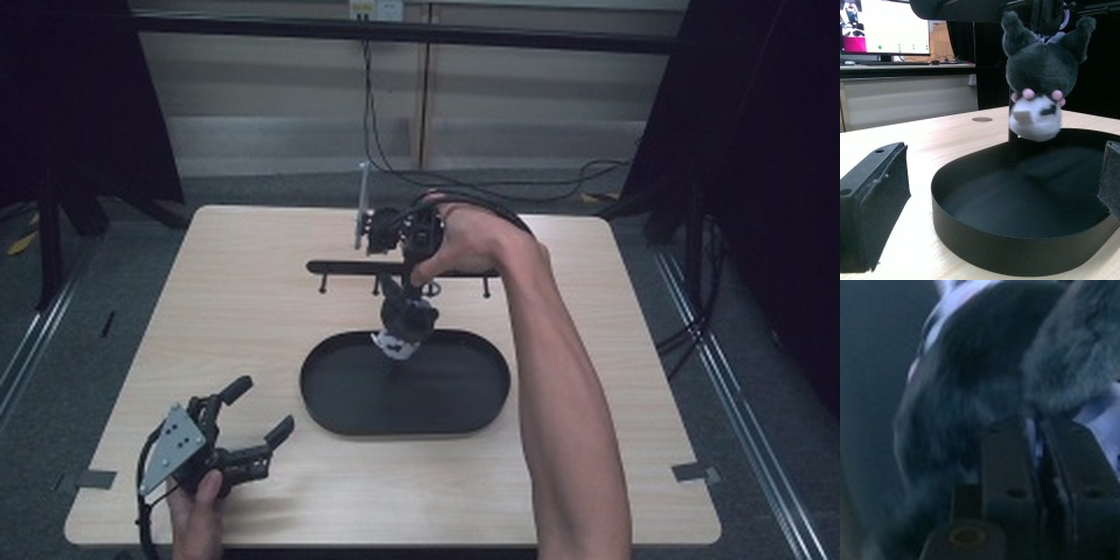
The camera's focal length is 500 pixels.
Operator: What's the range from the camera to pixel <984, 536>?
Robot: The distance from the camera to pixel <984, 536> comes out to 2.7 inches.
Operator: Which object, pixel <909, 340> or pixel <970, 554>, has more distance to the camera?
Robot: Comparing pixel <970, 554> and pixel <909, 340>, the more distant object is pixel <909, 340>.
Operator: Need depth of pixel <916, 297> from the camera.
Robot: The range from the camera to pixel <916, 297> is 10.0 inches.
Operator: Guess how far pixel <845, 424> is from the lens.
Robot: From where the picture was taken, pixel <845, 424> is about 10.7 inches away.
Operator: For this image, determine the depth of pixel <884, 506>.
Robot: Pixel <884, 506> lies at roughly 11.1 inches from the camera.
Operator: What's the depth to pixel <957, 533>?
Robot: In camera coordinates, pixel <957, 533> has a depth of 2.8 inches.
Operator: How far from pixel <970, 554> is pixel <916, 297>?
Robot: The Euclidean distance from pixel <916, 297> to pixel <970, 554> measures 8.1 inches.
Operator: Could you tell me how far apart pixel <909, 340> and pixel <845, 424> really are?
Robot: The Euclidean distance from pixel <909, 340> to pixel <845, 424> measures 2.3 inches.
